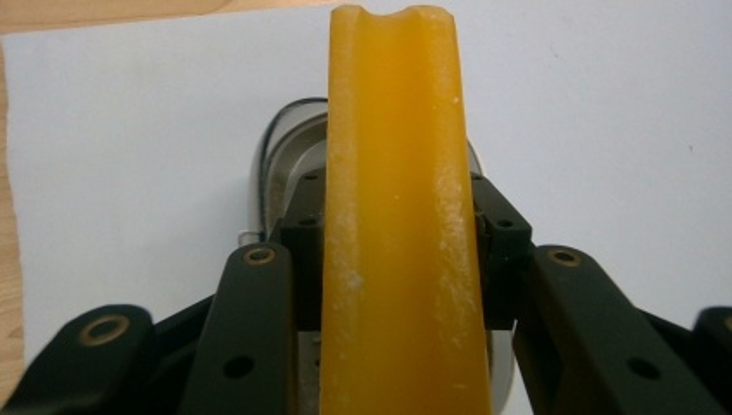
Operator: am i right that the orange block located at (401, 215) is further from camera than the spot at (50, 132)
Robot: No
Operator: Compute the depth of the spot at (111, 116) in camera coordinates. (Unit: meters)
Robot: 0.170 m
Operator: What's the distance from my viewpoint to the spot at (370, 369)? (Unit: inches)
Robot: 2.7 in
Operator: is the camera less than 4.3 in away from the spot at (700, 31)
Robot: No
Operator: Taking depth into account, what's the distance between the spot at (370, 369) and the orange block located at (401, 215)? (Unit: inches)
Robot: 1.2 in
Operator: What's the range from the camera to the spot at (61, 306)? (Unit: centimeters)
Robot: 14.9 cm
